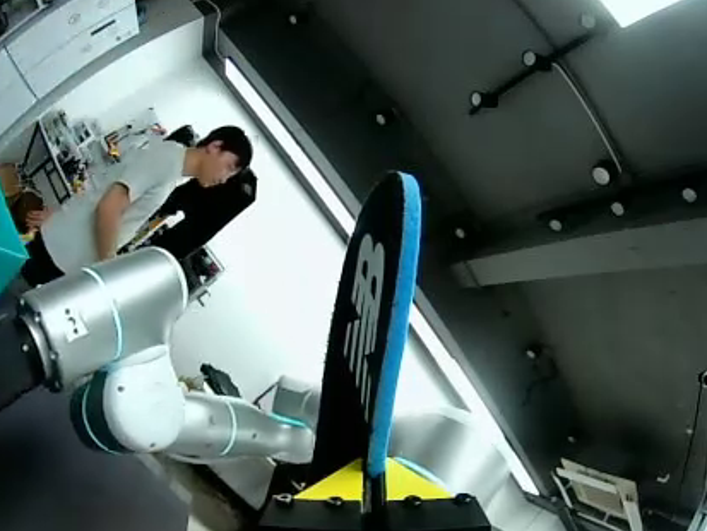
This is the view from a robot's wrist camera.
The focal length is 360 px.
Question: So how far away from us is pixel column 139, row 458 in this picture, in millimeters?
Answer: 717 millimeters.

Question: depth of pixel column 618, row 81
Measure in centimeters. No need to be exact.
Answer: 143 centimeters.

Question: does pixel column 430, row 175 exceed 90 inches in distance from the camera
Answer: Yep.

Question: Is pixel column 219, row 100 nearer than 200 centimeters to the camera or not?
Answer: Nope.

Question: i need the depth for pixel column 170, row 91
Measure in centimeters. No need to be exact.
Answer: 313 centimeters.

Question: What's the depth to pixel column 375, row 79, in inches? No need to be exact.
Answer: 122 inches.

